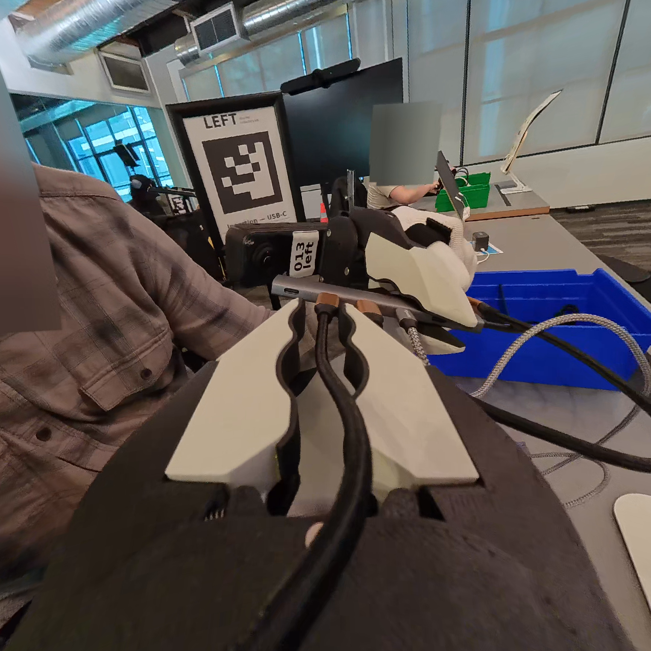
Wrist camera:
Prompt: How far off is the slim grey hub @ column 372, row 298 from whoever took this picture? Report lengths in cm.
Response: 17.7cm

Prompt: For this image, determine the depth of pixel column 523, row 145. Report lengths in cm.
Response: 407.9cm

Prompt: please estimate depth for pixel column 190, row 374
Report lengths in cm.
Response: 50.0cm

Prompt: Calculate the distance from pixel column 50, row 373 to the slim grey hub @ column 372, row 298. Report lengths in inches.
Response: 12.4in

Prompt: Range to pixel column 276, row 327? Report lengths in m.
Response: 0.111m

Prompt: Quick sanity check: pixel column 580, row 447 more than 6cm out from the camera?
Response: yes

